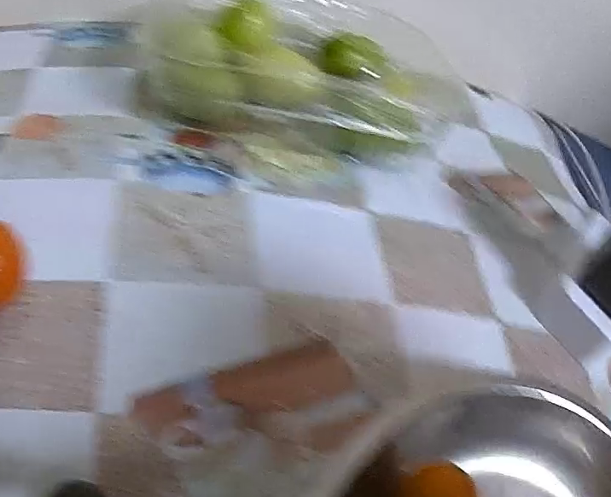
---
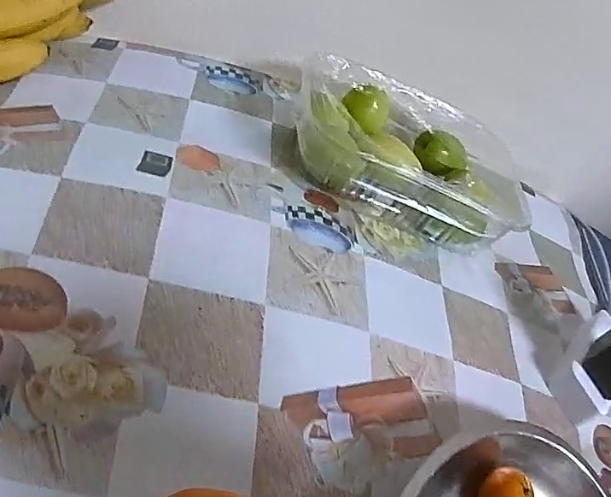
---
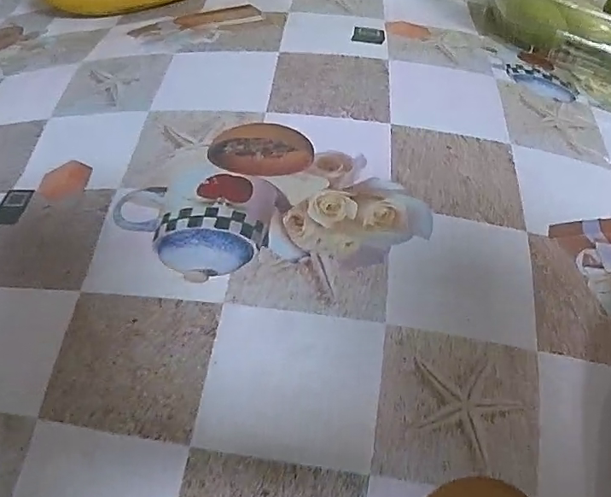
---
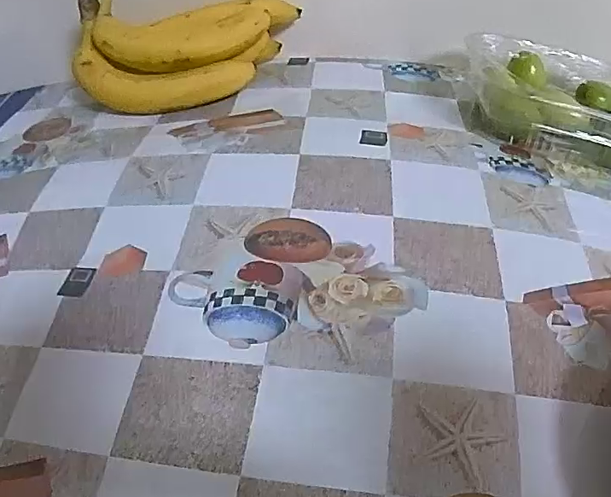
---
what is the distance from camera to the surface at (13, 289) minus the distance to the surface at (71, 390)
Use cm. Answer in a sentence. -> The surface at (13, 289) sits deeper in the scene than the surface at (71, 390), by 5.9 centimetres.
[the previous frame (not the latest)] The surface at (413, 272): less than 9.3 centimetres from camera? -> nope
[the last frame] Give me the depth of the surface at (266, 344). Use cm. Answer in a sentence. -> The surface at (266, 344) lies at roughly 27.6 centimetres from the camera.
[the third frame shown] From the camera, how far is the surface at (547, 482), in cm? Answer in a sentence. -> Measured from the camera, the surface at (547, 482) is 17.3 centimetres away.
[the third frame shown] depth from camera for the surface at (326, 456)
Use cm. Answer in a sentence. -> The distance from the camera to the surface at (326, 456) comes out to 17.8 centimetres.
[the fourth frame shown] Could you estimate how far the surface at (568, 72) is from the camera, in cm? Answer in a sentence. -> The range from the camera to the surface at (568, 72) is 46.1 centimetres.
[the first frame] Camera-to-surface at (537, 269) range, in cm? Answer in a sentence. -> Measured from the camera, the surface at (537, 269) is 32.0 centimetres away.
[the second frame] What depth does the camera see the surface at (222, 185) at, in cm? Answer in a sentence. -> The distance between the lens and the surface at (222, 185) is 34.8 centimetres.
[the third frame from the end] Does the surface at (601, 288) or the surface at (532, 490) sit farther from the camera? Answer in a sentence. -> As for the surface at (601, 288) and the surface at (532, 490), the farther away is the surface at (601, 288).
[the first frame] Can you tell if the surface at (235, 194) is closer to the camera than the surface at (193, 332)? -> nope
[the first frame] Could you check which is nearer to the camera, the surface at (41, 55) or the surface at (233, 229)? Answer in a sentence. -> Between the surface at (41, 55) and the surface at (233, 229), the one that comes first in depth is the surface at (233, 229).
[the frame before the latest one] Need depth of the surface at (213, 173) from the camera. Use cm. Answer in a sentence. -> From where the picture was taken, the surface at (213, 173) is about 26.2 centimetres away.
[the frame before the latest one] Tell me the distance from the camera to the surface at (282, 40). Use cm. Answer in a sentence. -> From where the picture was taken, the surface at (282, 40) is about 33.7 centimetres away.
